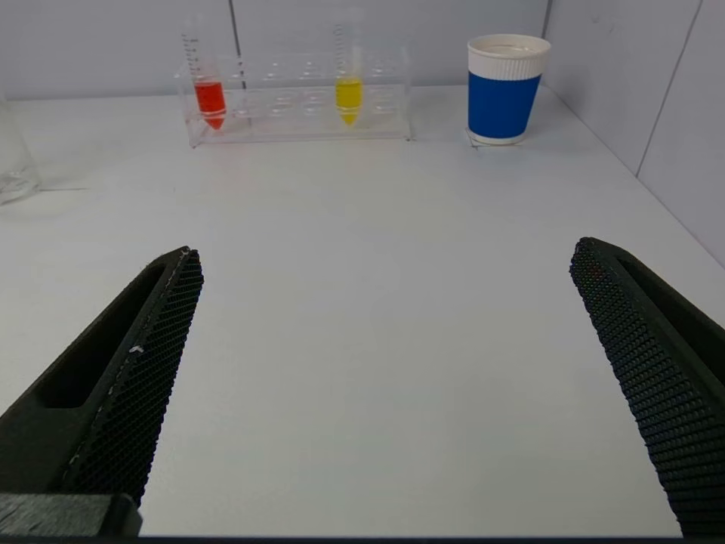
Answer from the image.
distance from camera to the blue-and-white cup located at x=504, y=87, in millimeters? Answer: 468mm
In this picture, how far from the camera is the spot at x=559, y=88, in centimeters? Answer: 61.2cm
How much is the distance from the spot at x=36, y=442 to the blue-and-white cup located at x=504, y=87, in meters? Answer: 0.481m
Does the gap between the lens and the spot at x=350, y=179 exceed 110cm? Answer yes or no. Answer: no
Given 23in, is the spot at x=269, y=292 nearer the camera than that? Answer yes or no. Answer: yes
